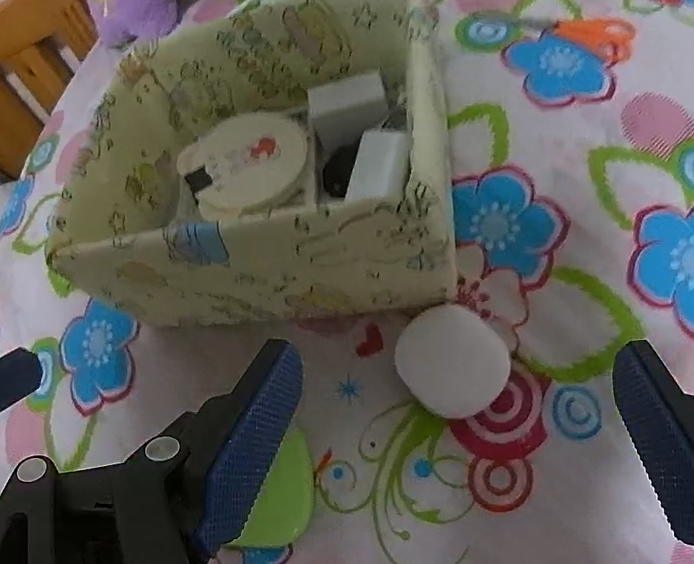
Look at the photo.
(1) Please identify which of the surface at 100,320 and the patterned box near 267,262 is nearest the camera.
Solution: the patterned box near 267,262
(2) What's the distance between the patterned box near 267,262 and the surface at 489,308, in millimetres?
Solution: roughly 114 millimetres
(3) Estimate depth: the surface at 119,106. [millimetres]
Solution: roughly 272 millimetres
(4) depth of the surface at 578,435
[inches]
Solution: roughly 8.0 inches
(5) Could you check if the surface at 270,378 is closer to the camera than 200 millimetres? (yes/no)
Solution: yes
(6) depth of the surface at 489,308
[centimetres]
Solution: roughly 24.3 centimetres
